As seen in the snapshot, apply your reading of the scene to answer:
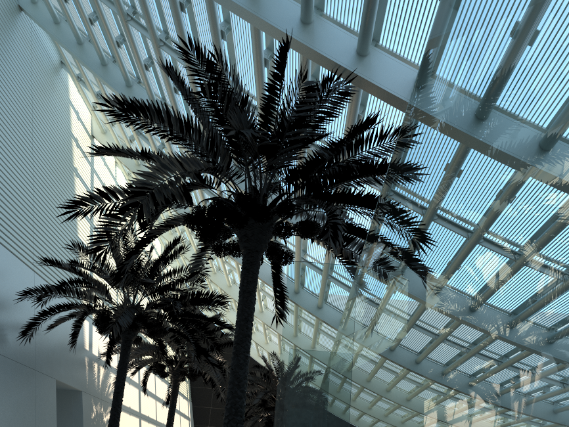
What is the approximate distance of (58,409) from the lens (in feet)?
52.7

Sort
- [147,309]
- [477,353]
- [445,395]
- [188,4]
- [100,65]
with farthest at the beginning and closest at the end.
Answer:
[100,65]
[147,309]
[188,4]
[445,395]
[477,353]

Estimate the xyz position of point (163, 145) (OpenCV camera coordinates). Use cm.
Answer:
(-379, -207, 1887)

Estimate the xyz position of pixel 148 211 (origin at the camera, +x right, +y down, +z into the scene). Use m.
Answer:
(-1.46, -0.01, 6.34)

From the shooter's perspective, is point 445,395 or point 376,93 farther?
point 376,93

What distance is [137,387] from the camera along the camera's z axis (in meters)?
22.8

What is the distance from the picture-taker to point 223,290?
2618 cm

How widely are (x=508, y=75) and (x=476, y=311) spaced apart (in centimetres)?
47

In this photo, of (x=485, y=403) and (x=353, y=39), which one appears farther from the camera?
(x=353, y=39)

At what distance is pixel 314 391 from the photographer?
3.75 meters

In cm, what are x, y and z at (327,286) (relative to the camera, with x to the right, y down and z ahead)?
(31, 52, 409)

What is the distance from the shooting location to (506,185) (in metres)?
1.10

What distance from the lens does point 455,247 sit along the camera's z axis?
1.42 meters

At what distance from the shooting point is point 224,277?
86.8 ft

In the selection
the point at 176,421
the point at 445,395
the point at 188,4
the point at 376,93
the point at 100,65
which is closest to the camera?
the point at 445,395

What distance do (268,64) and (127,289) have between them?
573 cm

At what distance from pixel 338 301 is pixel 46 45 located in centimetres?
1774

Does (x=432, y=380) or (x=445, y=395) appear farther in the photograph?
(x=432, y=380)

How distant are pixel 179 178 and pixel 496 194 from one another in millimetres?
5725

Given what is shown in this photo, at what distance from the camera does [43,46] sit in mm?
18737

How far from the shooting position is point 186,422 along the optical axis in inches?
1300

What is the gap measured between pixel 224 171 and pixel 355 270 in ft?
11.3

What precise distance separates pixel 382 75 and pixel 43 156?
11.7 m
